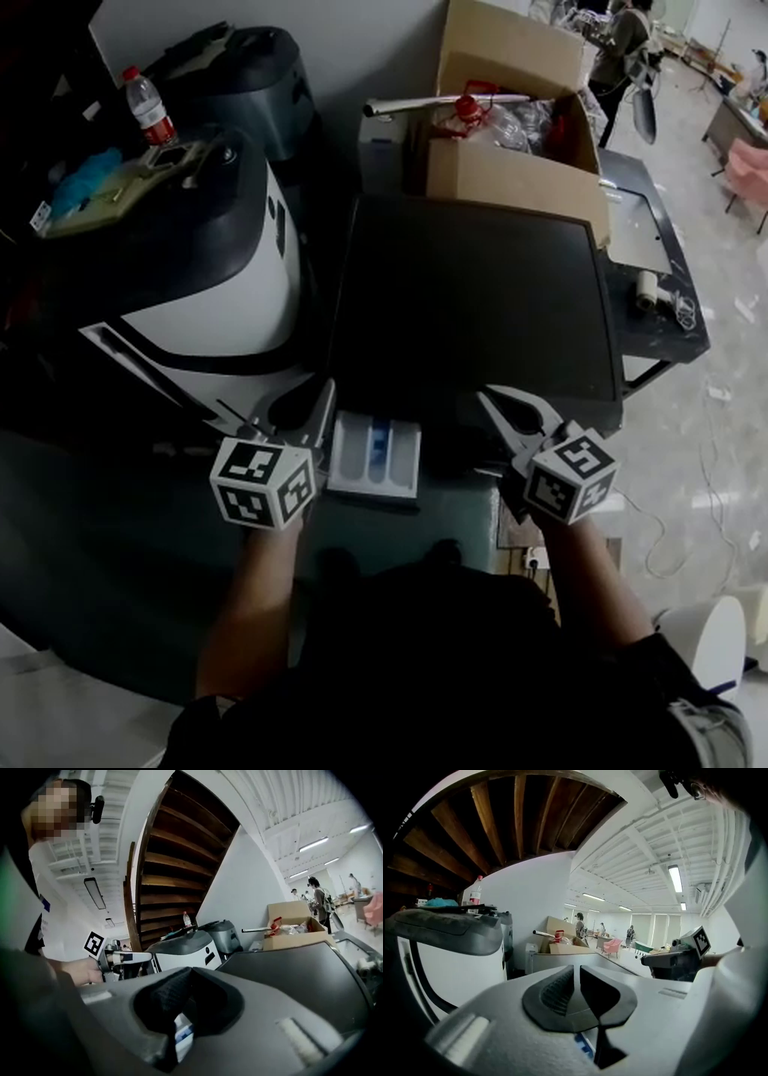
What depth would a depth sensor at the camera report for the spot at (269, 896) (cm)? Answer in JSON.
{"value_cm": 107.4}
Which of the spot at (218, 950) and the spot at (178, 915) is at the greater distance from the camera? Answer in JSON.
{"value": "spot at (178, 915)"}
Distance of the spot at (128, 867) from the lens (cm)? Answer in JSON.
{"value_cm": 108.9}
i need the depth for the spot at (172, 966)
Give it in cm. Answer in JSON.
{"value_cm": 56.5}
